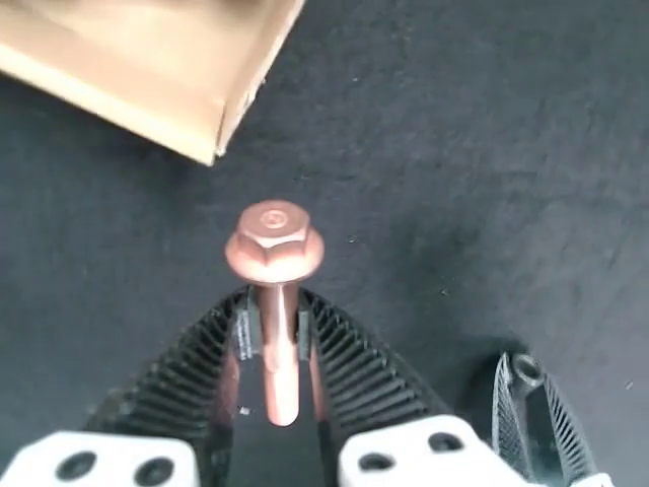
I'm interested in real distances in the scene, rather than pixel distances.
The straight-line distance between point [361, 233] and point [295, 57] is 6.8 centimeters.
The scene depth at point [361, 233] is 17.8 centimeters.
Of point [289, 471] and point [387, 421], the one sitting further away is point [289, 471].
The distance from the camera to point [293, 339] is 12.2 centimeters.
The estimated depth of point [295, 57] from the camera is 14.6 centimeters.
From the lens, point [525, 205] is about 17.2 centimeters away.
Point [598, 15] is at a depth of 14.1 centimeters.
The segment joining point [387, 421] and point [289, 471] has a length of 18.7 centimeters.
